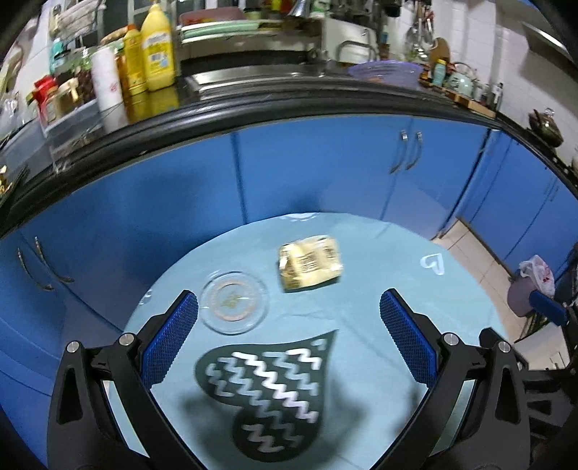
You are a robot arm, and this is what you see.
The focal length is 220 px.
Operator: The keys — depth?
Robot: Not in this picture
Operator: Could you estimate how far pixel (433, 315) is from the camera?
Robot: About 23.2 cm
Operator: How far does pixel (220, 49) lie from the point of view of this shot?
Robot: About 51.5 cm
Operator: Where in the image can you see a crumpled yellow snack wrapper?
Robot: (310, 261)
